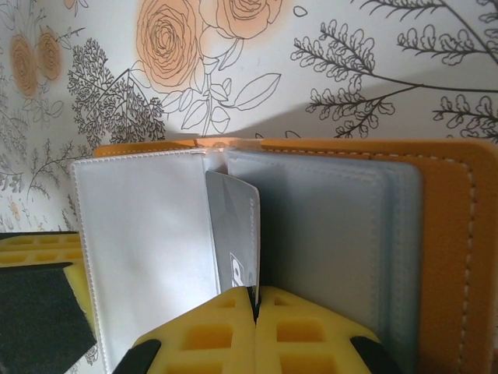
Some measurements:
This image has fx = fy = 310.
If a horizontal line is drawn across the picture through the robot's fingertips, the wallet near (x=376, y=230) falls above it.
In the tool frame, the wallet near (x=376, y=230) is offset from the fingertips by 1.0 inches right, 1.4 inches up and 0.5 inches back.
